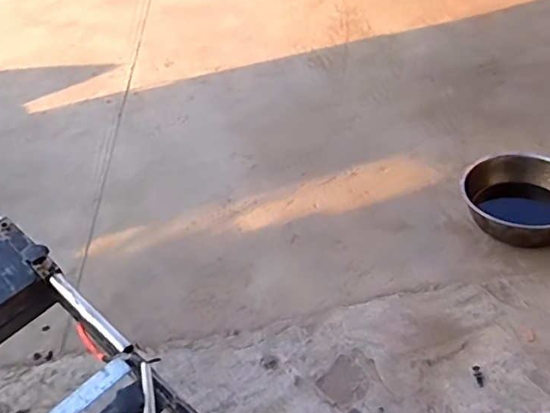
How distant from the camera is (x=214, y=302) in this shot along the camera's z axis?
1.178 metres

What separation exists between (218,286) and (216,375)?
237mm

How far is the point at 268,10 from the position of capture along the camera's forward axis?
235.9 centimetres

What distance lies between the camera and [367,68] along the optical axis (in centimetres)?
166.4

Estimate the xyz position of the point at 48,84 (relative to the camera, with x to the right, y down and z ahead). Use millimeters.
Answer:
(-857, -464, 2102)

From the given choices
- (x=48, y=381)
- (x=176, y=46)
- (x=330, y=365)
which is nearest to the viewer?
(x=330, y=365)

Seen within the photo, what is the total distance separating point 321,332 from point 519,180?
65.0 centimetres

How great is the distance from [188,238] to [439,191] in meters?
0.651

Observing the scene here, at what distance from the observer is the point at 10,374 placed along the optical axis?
3.752 feet

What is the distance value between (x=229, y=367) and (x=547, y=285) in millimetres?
650

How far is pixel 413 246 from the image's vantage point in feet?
3.933

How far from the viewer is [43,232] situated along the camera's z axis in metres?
1.700

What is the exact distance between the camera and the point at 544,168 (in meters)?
1.253

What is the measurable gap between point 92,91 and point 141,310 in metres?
1.312

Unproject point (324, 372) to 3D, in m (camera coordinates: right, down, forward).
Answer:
(0.091, 0.299, 0.957)

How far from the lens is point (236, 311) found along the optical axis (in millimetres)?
1136

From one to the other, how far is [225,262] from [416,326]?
0.456 meters

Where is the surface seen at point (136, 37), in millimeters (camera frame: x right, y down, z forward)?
(-576, -708, 2283)

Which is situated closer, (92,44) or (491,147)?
(491,147)

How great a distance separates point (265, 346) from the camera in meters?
1.016

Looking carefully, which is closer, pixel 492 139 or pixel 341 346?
pixel 341 346

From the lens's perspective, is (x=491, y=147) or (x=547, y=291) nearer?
(x=547, y=291)

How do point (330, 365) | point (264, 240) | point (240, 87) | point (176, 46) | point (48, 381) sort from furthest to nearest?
point (176, 46) → point (240, 87) → point (264, 240) → point (48, 381) → point (330, 365)
